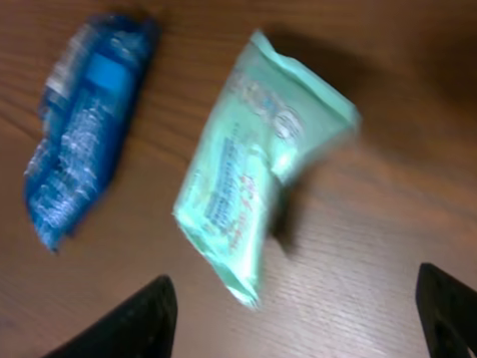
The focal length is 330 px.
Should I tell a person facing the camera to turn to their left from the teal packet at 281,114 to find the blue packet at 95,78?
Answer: no
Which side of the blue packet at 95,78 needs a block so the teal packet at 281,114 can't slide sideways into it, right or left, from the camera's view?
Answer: right
